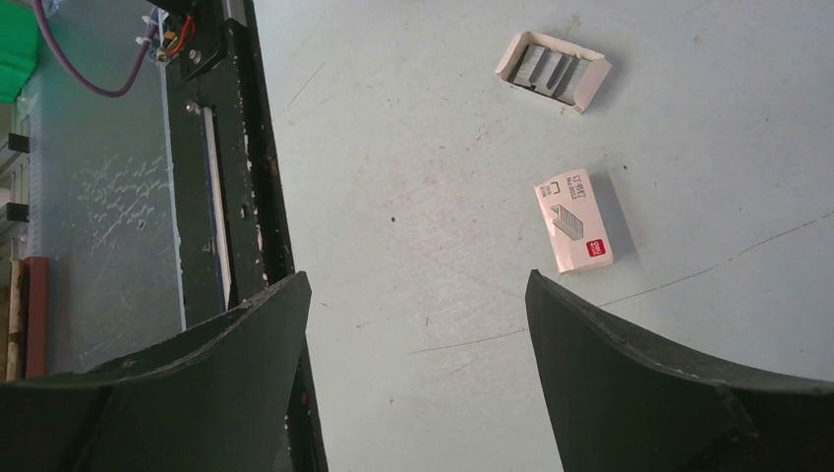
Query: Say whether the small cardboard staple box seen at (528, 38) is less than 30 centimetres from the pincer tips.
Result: yes
